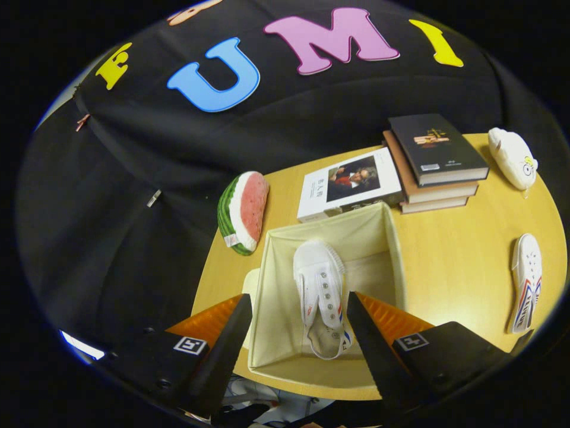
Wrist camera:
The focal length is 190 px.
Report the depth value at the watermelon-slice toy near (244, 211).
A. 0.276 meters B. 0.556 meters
B
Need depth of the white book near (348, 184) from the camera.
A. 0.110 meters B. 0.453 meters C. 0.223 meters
B
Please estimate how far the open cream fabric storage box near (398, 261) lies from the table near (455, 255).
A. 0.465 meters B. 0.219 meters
B
